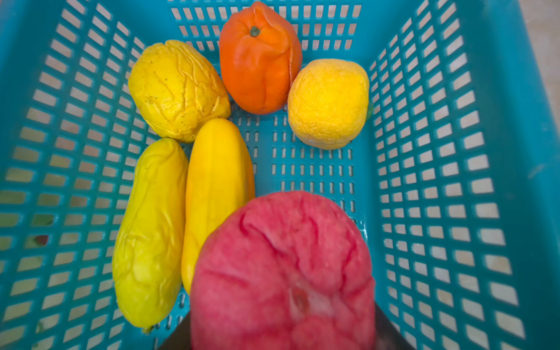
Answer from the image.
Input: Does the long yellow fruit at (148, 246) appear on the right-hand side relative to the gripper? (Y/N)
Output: N
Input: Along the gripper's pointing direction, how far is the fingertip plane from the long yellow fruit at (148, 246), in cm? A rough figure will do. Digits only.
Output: 3
